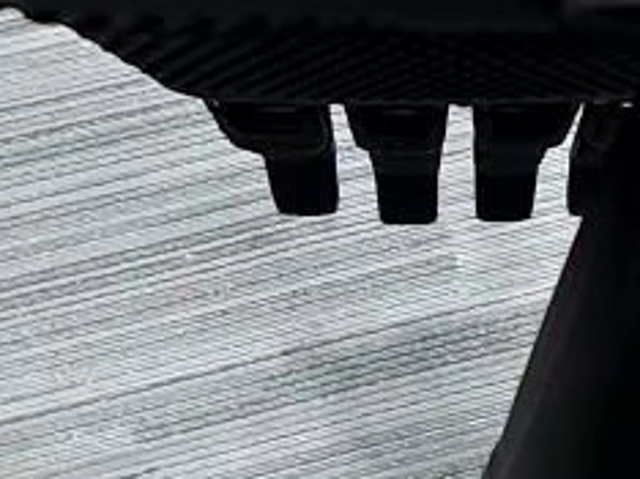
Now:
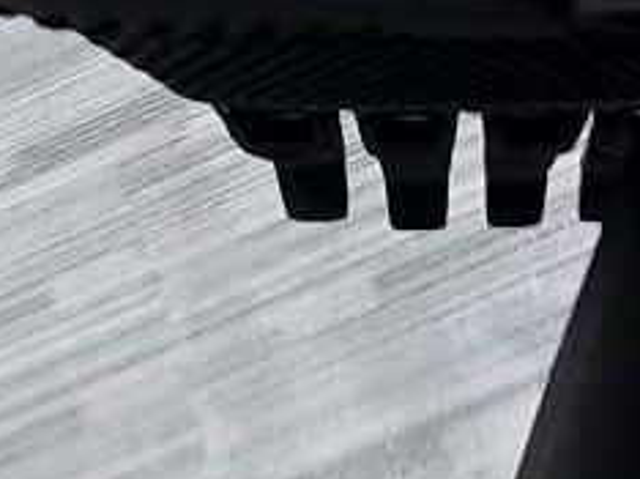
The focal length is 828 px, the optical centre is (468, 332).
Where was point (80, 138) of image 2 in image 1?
out of view
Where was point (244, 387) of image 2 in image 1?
hidden
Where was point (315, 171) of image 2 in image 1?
on the gripper
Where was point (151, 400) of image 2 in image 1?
hidden
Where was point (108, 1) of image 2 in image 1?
on the gripper
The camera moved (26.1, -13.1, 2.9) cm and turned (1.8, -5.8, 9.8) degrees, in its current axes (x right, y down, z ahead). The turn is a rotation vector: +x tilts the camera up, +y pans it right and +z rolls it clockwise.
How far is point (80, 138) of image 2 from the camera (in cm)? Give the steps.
Match in image 1: out of view, so can't triangulate
Estimated depth: about 74.6 cm
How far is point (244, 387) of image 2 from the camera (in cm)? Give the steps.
Match in image 1: hidden, so can't triangulate
Estimated depth: about 66.0 cm
